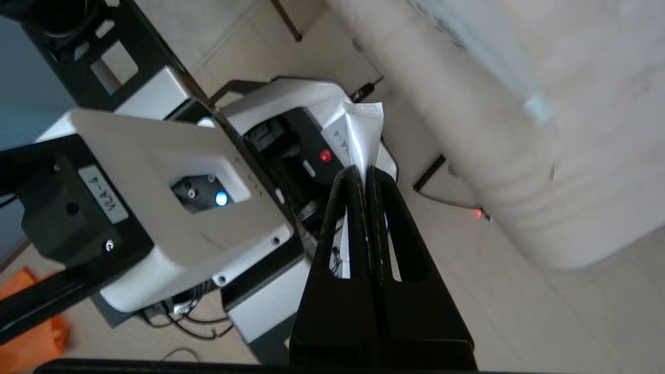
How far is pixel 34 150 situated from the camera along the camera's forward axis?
0.656ft

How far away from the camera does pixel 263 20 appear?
3.506ft

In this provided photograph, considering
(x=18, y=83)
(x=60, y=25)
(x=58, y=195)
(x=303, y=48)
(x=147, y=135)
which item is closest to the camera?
(x=58, y=195)

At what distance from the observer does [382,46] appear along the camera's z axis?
23.7cm

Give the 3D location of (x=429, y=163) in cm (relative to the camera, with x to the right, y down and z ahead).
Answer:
(26.1, -6.9, 92.5)

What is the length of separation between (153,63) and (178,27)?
85.1 centimetres

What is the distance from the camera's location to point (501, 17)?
8.58 inches

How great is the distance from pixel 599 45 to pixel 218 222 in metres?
0.313

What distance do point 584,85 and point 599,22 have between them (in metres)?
0.038

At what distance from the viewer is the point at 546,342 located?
89.8 centimetres

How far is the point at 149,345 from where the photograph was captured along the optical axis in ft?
4.179

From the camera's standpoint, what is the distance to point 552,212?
0.764ft

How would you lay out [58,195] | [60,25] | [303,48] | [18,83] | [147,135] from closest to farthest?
[58,195] < [147,135] < [60,25] < [18,83] < [303,48]

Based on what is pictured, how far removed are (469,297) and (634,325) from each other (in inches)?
15.63

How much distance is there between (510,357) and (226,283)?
0.860 meters

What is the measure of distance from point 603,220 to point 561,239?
0.092ft

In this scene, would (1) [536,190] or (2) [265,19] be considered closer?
(1) [536,190]

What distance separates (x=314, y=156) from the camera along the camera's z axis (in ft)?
2.673

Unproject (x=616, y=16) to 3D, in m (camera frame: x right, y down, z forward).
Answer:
(0.173, -0.105, 0.204)

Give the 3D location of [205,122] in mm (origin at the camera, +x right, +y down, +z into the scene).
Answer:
(-175, -89, 454)

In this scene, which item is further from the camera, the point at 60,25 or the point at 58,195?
the point at 60,25

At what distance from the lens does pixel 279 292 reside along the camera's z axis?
0.401m

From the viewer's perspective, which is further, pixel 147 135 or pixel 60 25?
pixel 60 25
